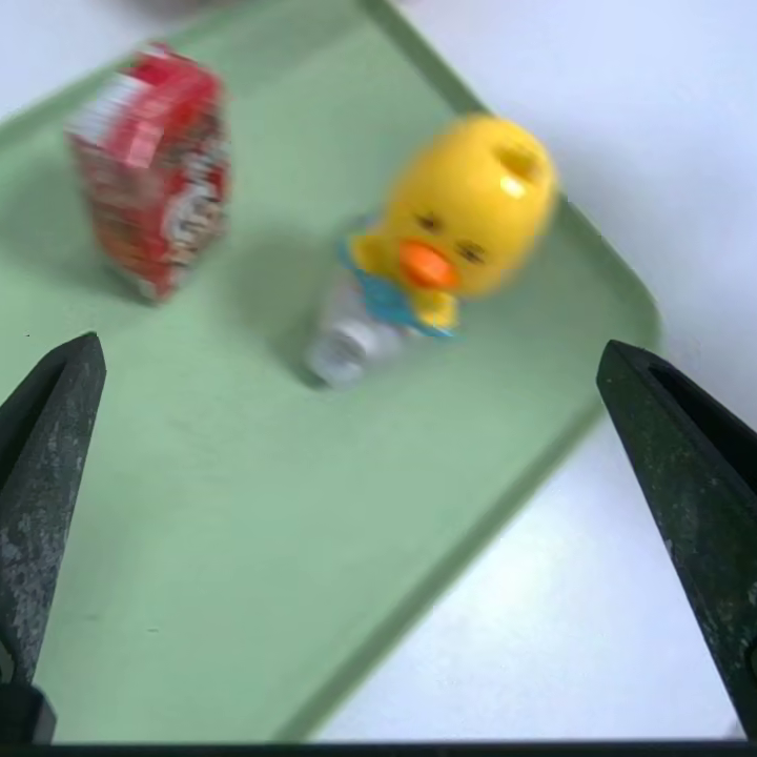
[request] Does the yellow duck fit in 92 mm of space side to side? Yes or no?
[reply] yes
[request] what is distance of the yellow duck to the camera
Give it in millimeters. Tell me briefly.
[reply] 215 mm.
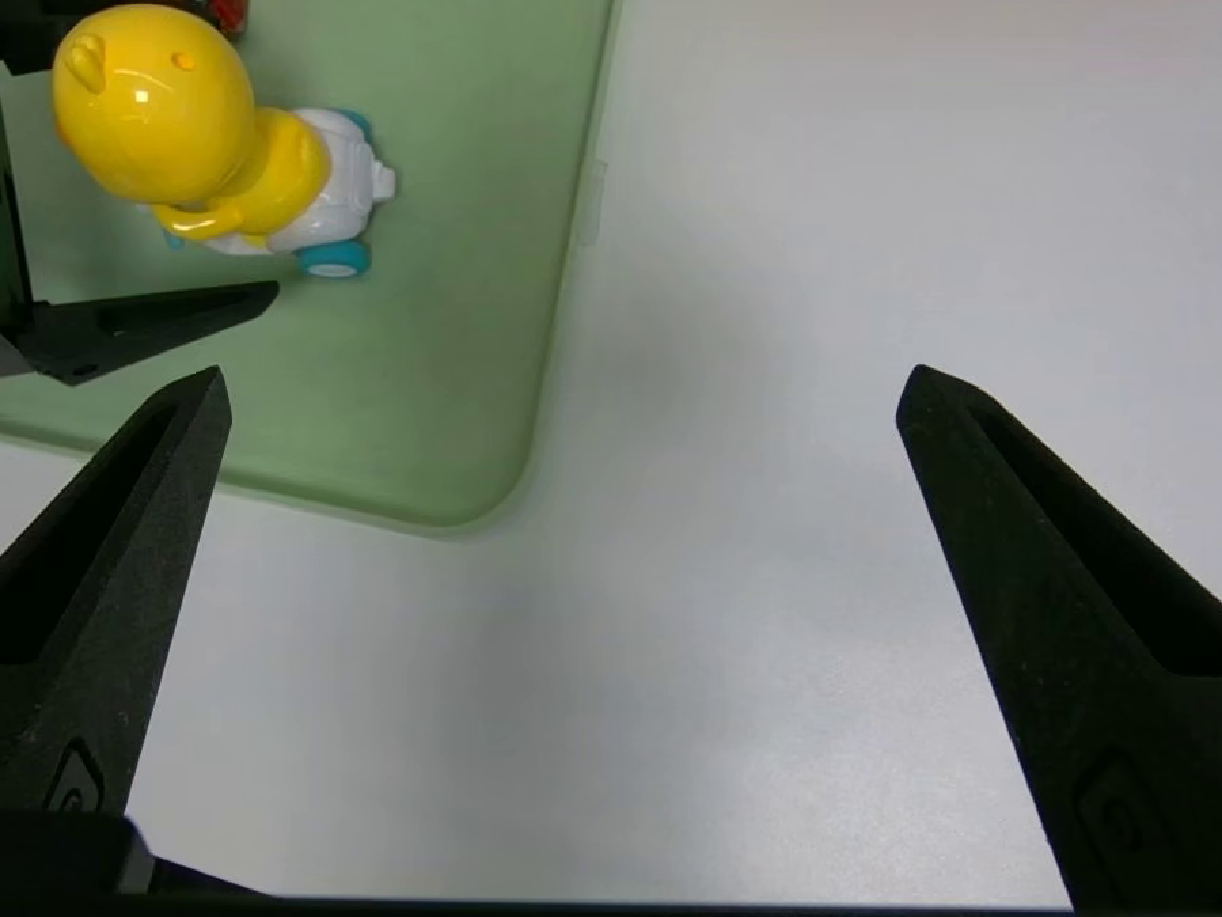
[request] what is distance of the yellow plastic duck toy to the camera
Give it in millimeters. Tell me briefly.
[reply] 281 mm.
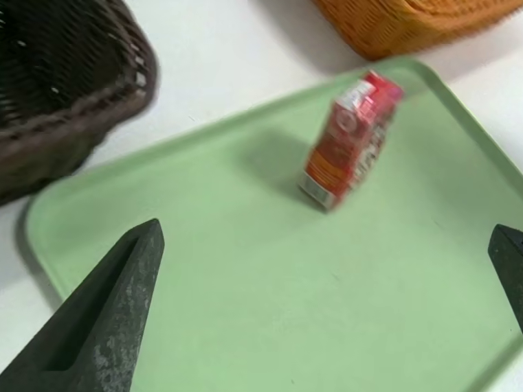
[request] what is distance of the red carton to the camera
Give it in millimeters. Tell me briefly.
[reply] 284 mm.
